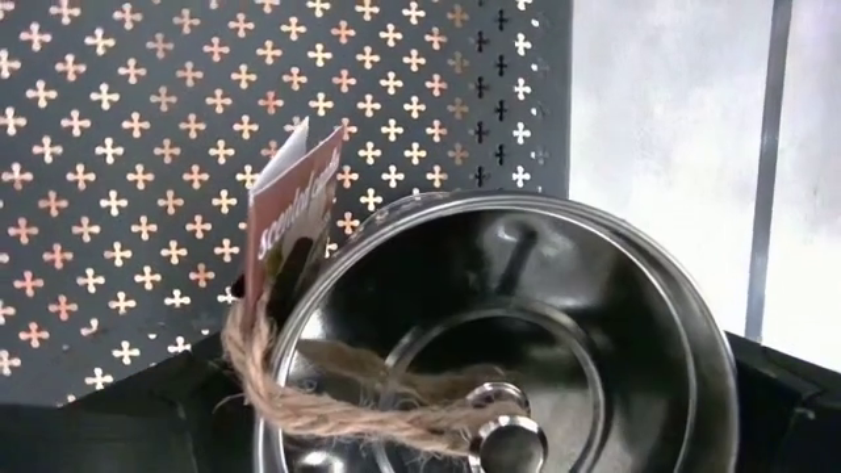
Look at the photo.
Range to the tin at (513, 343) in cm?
9.1 centimetres

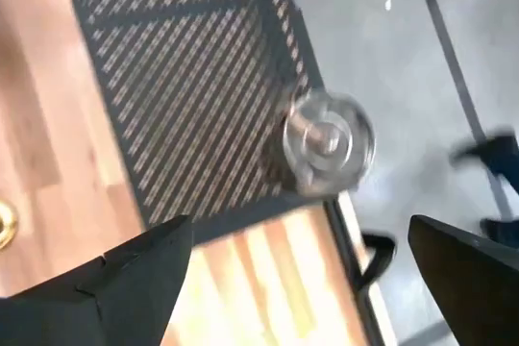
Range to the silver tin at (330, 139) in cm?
23.8 centimetres

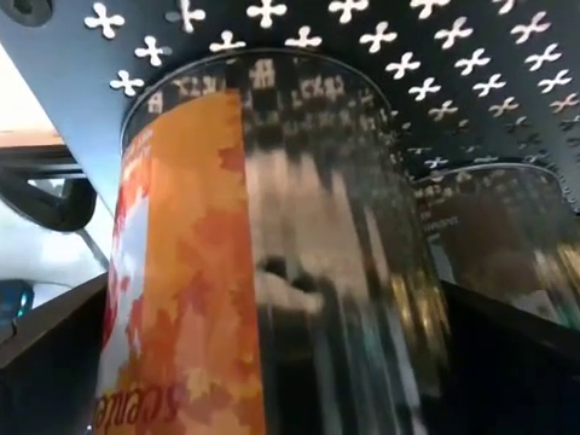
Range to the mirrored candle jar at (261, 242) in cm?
6.4 centimetres

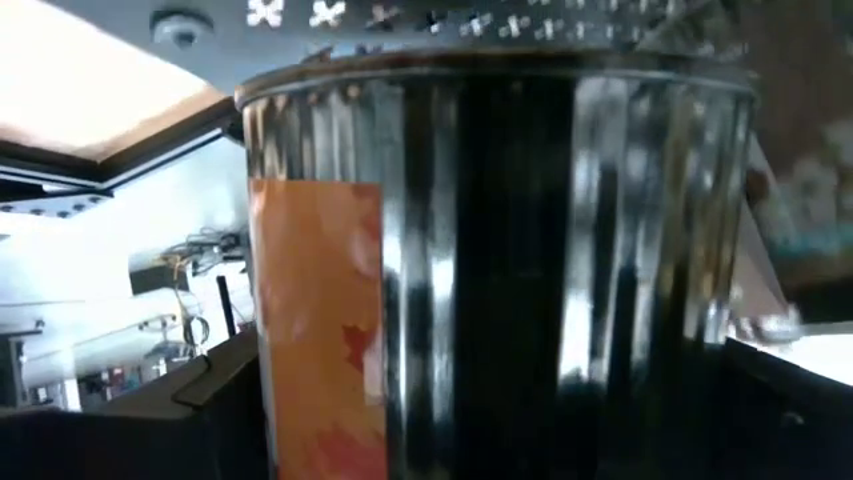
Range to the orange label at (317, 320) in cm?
5.7 centimetres

